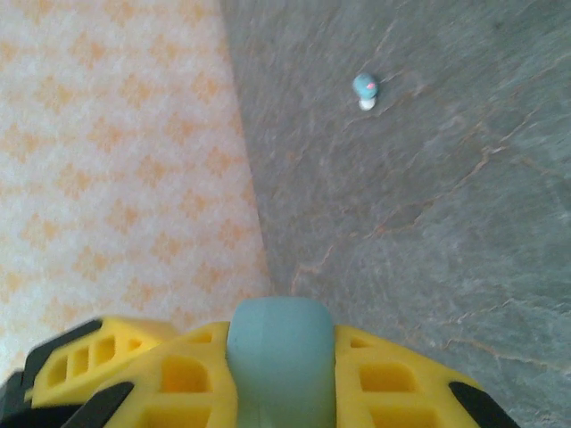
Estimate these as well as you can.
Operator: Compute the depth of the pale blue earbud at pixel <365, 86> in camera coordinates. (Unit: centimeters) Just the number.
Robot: 27.3
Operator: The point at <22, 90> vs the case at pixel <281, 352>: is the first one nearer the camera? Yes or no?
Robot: no
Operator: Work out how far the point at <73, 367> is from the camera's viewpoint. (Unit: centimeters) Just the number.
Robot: 14.2
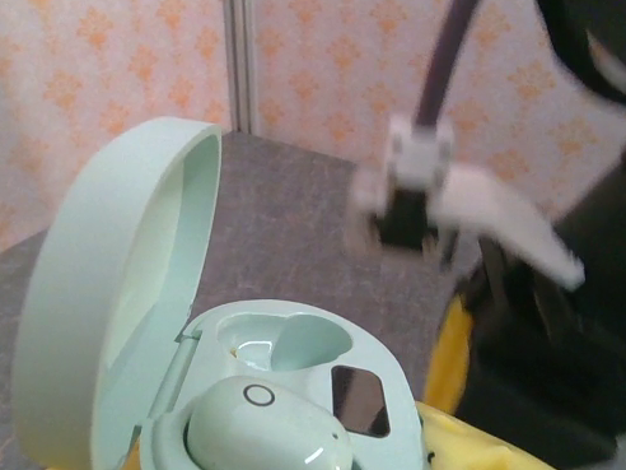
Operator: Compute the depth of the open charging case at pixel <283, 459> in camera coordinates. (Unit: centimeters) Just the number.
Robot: 5.7
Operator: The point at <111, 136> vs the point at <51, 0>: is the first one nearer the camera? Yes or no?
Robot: no
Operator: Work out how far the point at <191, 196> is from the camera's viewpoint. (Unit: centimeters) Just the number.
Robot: 9.0
